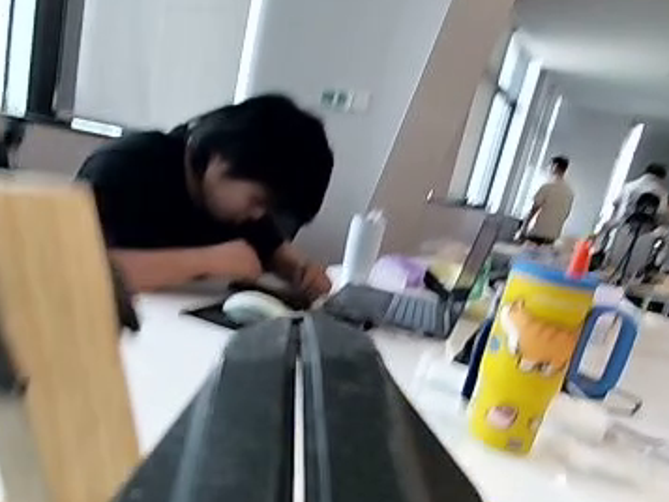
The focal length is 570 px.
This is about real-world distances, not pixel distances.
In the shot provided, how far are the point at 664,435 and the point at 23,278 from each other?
0.836 meters

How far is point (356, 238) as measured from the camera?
4.686 ft

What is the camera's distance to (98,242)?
17.9 centimetres

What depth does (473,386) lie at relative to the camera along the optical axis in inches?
25.67

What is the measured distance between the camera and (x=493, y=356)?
1.964 ft

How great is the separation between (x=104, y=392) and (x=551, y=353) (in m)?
0.494

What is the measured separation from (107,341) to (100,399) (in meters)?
0.019

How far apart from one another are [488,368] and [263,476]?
57.6 centimetres

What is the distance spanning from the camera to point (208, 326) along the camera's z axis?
0.814 metres

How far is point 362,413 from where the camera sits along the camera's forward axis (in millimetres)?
66

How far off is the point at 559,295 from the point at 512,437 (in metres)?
0.154

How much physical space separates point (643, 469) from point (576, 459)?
0.088 meters

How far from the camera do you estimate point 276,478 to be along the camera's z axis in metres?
0.060

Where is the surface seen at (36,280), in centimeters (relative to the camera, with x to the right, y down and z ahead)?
(-8.8, 0.8, 16.0)

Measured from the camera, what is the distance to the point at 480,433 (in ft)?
1.982

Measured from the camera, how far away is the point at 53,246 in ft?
0.543

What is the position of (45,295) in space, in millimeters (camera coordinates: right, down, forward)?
(-86, 13, 163)

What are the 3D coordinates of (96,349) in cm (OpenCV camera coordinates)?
(-7.7, 3.2, 17.5)
